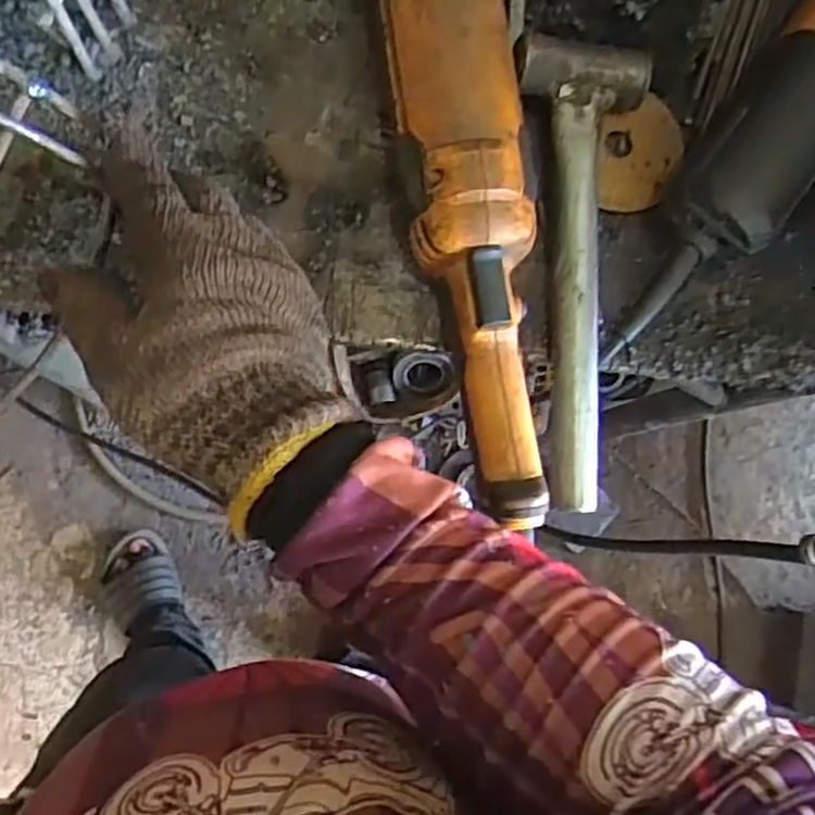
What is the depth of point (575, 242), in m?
0.396
